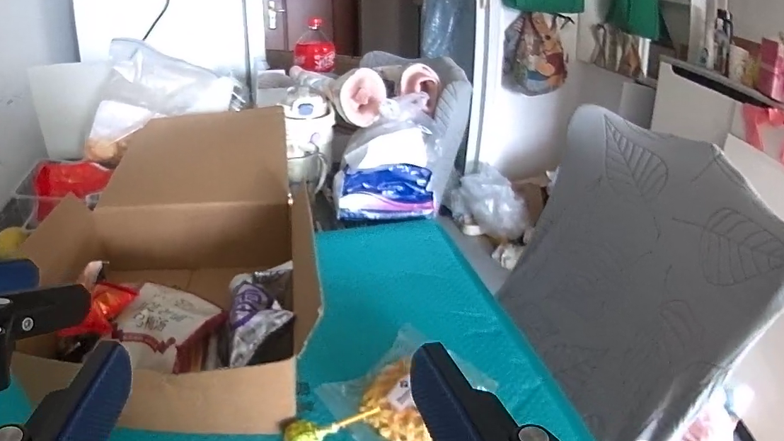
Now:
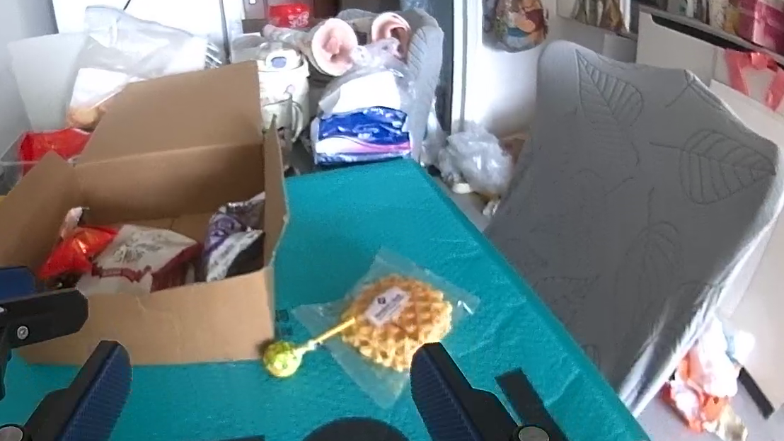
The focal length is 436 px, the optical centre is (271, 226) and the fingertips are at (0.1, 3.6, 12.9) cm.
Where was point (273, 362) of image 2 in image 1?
out of view
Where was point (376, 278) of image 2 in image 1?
[399, 358]
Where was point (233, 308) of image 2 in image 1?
[257, 387]
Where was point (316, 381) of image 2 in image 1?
out of view
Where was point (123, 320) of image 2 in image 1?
[146, 391]
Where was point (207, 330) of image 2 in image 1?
[230, 408]
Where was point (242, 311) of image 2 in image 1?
[266, 391]
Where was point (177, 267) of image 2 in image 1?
[200, 338]
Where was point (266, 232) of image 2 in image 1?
[296, 316]
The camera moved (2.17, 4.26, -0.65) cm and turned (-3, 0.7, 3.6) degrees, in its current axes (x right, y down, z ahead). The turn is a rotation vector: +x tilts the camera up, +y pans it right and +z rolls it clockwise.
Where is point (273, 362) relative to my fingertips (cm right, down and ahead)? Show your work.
Match in image 1: out of view, so can't triangulate
Depth by eye ≈ 30.5 cm
Right of the camera ≈ 0.1 cm
Down from the camera ≈ 9.8 cm
Offset = (right, down, depth) − fingertips = (0.1, 9.8, 30.5) − (0.1, 3.6, 12.9) = (0.0, 6.2, 17.6) cm
If I closed now, would that point be between the fingertips? no
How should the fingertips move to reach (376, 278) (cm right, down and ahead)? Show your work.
Match in image 1: (399, 358)
Lens distortion: too large to triangulate
Depth by eye ≈ 36.3 cm
Right of the camera ≈ 9.0 cm
Down from the camera ≈ 4.4 cm
Offset = (right, down, depth) − fingertips = (9.0, 4.4, 36.3) − (0.1, 3.6, 12.9) = (8.9, 0.8, 23.4) cm
If I closed now, would that point be between the fingertips? no
